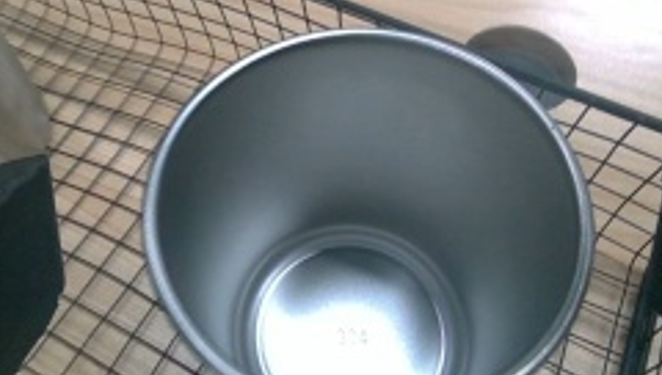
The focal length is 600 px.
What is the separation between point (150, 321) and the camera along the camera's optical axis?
210 mm

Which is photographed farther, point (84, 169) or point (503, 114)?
point (84, 169)

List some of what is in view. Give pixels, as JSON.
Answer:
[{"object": "steel cup", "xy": [365, 266]}]

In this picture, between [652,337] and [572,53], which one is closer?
[652,337]

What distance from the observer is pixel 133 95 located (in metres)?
0.259

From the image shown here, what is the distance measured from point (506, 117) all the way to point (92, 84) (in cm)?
19.7

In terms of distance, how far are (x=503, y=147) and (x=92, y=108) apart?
0.187 metres

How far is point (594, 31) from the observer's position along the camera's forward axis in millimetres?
277

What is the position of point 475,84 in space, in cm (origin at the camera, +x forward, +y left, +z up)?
(13.8, -3.3, 2.4)

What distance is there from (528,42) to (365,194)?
0.147 meters

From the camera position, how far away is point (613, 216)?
0.228 meters

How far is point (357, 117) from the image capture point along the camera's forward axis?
0.156 metres

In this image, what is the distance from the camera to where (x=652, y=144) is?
247 mm

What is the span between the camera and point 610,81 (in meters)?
0.263

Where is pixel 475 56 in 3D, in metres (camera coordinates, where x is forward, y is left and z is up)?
(0.136, -0.033, 0.030)

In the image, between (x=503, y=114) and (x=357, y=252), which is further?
(x=357, y=252)

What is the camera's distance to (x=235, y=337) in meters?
0.156

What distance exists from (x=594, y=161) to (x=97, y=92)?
0.211 m
